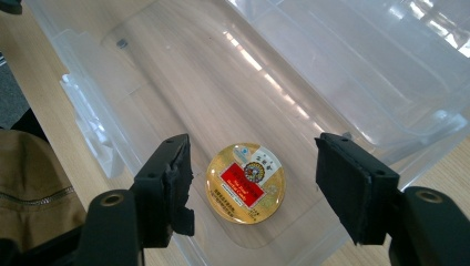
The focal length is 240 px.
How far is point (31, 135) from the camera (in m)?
0.309
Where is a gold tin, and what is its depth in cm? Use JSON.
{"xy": [246, 183], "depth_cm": 20.4}
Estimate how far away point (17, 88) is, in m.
1.028
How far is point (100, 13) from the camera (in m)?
0.308
